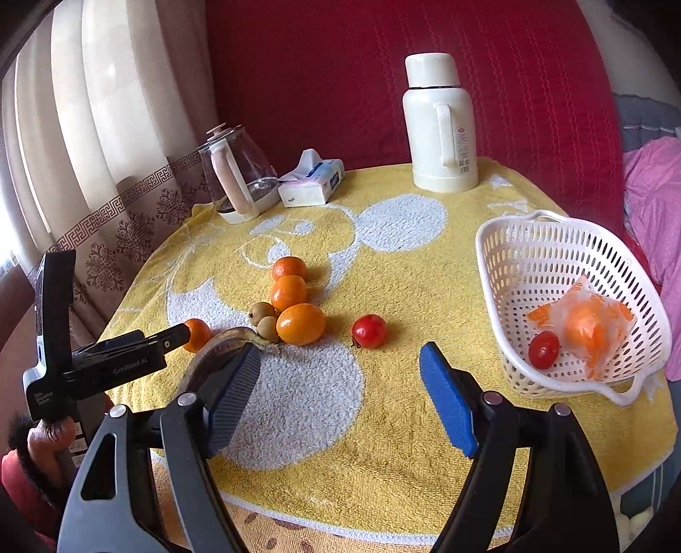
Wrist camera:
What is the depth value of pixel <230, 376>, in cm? 8.8cm
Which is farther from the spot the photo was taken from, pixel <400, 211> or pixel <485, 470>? pixel <400, 211>
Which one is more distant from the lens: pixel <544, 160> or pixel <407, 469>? pixel <544, 160>
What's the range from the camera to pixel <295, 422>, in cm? 17.9cm
